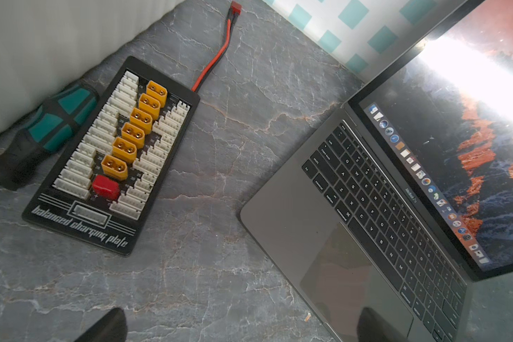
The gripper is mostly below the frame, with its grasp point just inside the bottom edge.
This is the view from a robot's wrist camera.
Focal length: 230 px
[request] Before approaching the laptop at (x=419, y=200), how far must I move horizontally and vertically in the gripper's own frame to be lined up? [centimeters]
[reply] right by 24.3 cm, down by 6.7 cm
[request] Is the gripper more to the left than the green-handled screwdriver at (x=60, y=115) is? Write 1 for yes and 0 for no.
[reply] 0
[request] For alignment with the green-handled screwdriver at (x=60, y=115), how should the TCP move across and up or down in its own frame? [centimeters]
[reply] left by 12.2 cm, up by 5.8 cm
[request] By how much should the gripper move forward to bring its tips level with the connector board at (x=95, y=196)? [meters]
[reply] 0.080 m
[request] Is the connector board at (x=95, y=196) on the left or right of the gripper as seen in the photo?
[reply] left
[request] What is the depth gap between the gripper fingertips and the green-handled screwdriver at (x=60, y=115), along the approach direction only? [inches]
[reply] 4.0 in
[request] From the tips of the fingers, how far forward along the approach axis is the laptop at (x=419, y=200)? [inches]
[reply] 8.4 in
